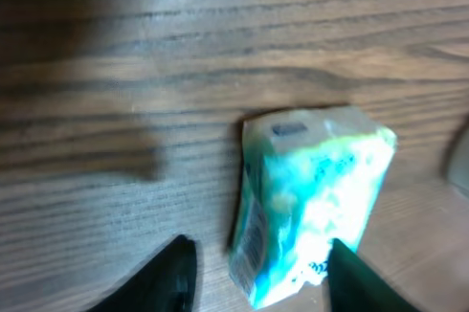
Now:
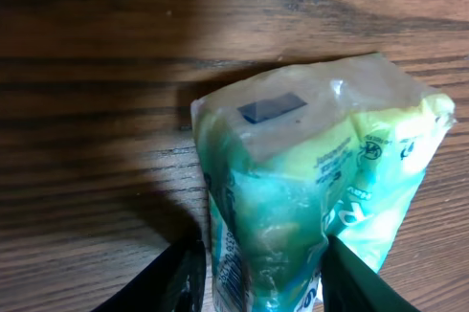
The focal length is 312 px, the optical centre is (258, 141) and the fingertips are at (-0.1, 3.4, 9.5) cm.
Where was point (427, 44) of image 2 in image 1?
[376, 92]
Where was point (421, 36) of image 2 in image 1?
[373, 88]
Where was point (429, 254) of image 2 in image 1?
[388, 240]
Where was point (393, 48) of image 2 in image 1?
[357, 96]
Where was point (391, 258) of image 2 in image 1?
[364, 245]
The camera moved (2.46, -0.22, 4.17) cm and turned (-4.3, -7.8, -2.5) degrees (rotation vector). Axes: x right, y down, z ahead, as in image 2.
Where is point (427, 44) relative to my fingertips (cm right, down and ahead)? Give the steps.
Match in image 1: (376, 92)
Lens distortion: small
Without the rotation = (376, 92) rotated by (4.3, 7.8, 2.5) degrees = (433, 70)
Shift in y = 70 − 44 = 26 px
Pixels from centre = 70 − 141 = -71 px
Depth = (focal length × move down − pixels from centre × move ahead) ÷ shift = (312 × (-0.22) − (-71) × 4.17) ÷ 26 = (-68.64 − (-296.07)) ÷ 26 = 227.43 ÷ 26 = 8.7 cm
Right of the camera = (x − centre x) × depth ÷ focal length = (427 − 258) × 8.7 ÷ 312 = 4.7 cm
Down from the camera = (y − centre y) × depth ÷ focal length = (44 − 141) × 8.7 ÷ 312 = -2.7 cm
Offset = (right, down, depth) − fingertips = (4.7, -2.7, 8.7) − (-0.1, 3.4, 9.5) = (4.8, -6.1, -0.8) cm
Between the fingers? no
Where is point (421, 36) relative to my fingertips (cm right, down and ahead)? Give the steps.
Match in image 1: (373, 88)
Lens distortion: small
Without the rotation = (373, 88) rotated by (4.3, 7.8, 2.5) degrees = (429, 66)
Shift in y = 66 − 36 = 30 px
Pixels from centre = 66 − 141 = -75 px
Depth = (focal length × move down − pixels from centre × move ahead) ÷ shift = (312 × (-0.22) − (-75) × 4.17) ÷ 30 = (-68.64 − (-312.75)) ÷ 30 = 244.11 ÷ 30 = 8.1 cm
Right of the camera = (x − centre x) × depth ÷ focal length = (421 − 258) × 8.1 ÷ 312 = 4.2 cm
Down from the camera = (y − centre y) × depth ÷ focal length = (36 − 141) × 8.1 ÷ 312 = -2.7 cm
Offset = (right, down, depth) − fingertips = (4.2, -2.7, 8.1) − (-0.1, 3.4, 9.5) = (4.3, -6.1, -1.4) cm
Between the fingers? no
